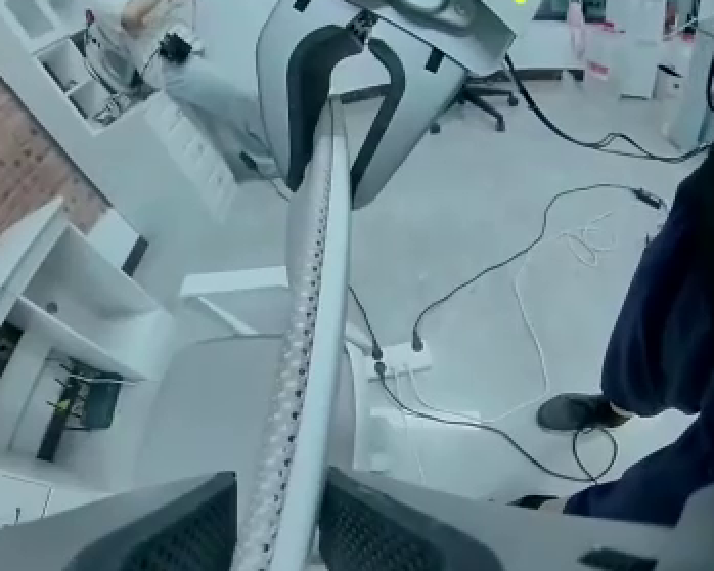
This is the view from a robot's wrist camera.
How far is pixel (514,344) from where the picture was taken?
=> Approximately 93.6 cm.
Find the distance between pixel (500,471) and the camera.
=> Approximately 72.5 cm.
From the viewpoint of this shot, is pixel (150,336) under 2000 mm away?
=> Yes.
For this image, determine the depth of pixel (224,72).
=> Approximately 125.3 cm.
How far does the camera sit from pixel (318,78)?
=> Approximately 16.8 cm.
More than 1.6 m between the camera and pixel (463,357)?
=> No.
